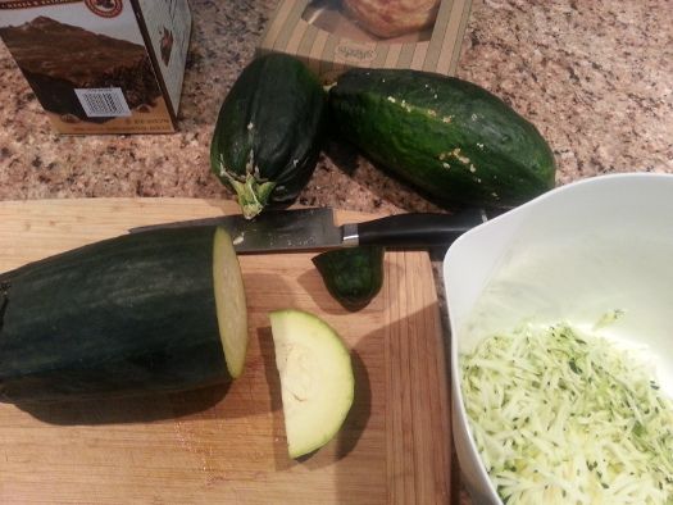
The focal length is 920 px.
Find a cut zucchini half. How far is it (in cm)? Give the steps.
Pixel: (310, 380)
Edge pixels: (303, 312), (319, 447)
Size in pixels = sqrt((319 - 303)^2 + (447 - 312)^2) = 136 px
Real size ≈ 10.6 cm
Depth = focal length * real size / size in pixels = 920 * 10.6 / 136 = 71.7 cm
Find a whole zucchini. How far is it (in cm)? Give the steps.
Pixel: (442, 136)
Edge pixels: (330, 90), (553, 182)
Size in pixels = sqrt((553 - 330)^2 + (182 - 90)^2) = 241 px
Real size ≈ 20.8 cm
Depth = focal length * real size / size in pixels = 920 * 20.8 / 241 = 79.4 cm
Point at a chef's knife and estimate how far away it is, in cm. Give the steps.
Pixel: (335, 236)
Edge pixels: (130, 231), (483, 221)
Size in pixels = sqrt((483 - 130)^2 + (231 - 221)^2) = 353 px
Real size ≈ 30.8 cm
Depth = focal length * real size / size in pixels = 920 * 30.8 / 353 = 80.3 cm
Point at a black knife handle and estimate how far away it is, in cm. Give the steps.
Pixel: (414, 230)
Edge pixels: (345, 236), (485, 219)
Size in pixels = sqrt((485 - 345)^2 + (236 - 219)^2) = 141 px
Real size ≈ 12.1 cm
Depth = focal length * real size / size in pixels = 920 * 12.1 / 141 = 79.0 cm
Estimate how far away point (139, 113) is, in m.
0.873
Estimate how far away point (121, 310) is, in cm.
68.0
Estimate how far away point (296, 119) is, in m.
0.799
